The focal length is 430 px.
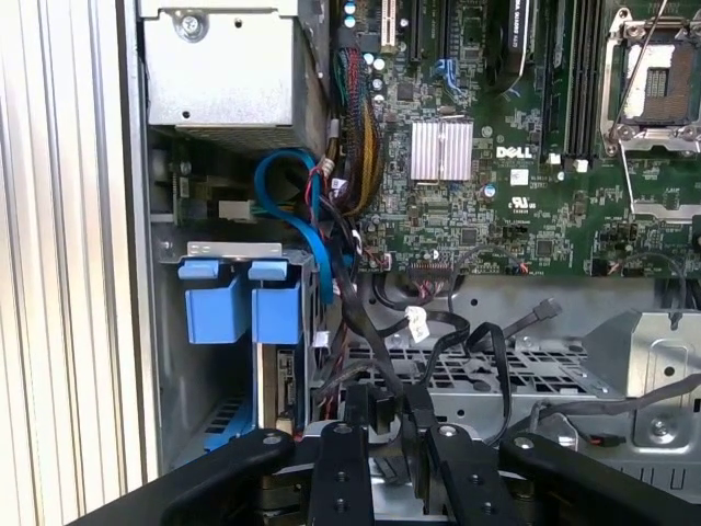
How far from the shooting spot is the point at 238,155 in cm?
26.8

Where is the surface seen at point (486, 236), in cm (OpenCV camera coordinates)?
(10.2, -2.4, 32.7)

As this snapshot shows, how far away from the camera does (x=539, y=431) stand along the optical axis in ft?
0.728

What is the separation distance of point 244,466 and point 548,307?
0.291 meters

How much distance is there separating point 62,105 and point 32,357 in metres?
0.114

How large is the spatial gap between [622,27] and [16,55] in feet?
1.181

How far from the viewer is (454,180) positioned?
1.052 feet

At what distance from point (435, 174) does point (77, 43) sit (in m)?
0.224

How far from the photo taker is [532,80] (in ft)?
1.014

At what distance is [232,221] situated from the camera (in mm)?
261

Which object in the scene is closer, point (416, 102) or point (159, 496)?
point (159, 496)

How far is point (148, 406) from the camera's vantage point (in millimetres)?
199

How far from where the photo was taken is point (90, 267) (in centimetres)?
18.8

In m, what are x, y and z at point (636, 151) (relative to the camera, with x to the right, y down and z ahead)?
(0.210, -0.086, 0.315)

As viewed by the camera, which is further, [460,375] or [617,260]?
[617,260]

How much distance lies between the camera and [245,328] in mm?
217

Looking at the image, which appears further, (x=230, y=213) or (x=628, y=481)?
(x=230, y=213)

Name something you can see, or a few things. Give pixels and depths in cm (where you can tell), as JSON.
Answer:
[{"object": "black disk wire", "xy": [383, 411]}, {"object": "green motherboard", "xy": [482, 207], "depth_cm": 32.4}]
